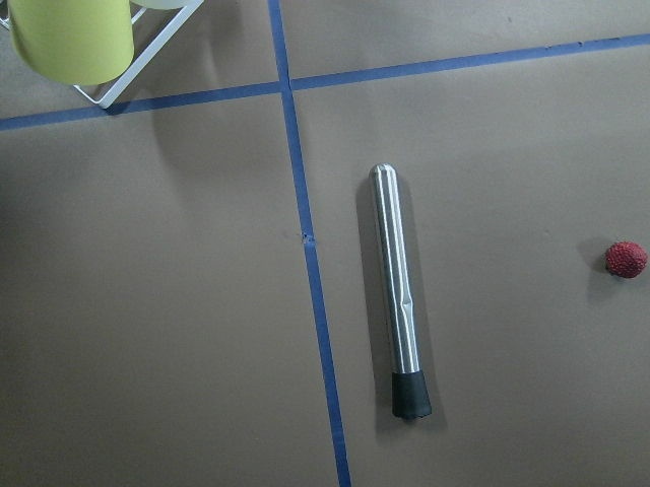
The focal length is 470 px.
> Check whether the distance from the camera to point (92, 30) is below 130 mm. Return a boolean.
False
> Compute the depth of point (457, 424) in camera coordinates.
That's 400 mm.
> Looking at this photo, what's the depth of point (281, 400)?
It's about 395 mm away.
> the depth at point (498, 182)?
The camera is 411 mm from point (498, 182).
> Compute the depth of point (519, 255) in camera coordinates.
About 409 mm.
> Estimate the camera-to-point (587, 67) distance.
418 mm from the camera.
